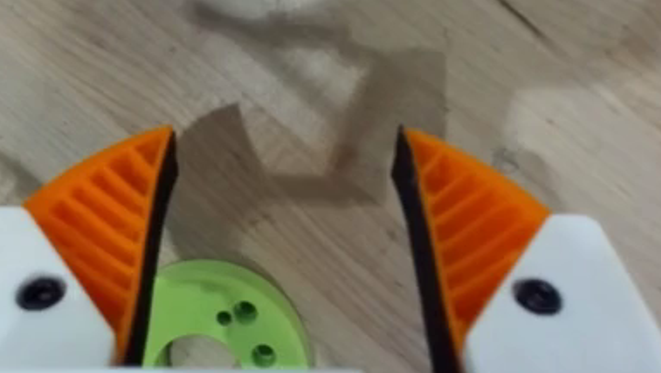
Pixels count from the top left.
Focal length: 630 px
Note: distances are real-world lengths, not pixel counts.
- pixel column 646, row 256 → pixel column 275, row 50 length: 16.9 cm
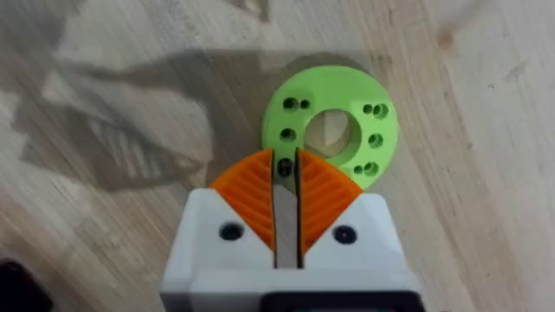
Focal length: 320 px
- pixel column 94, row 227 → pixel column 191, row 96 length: 11.0 cm
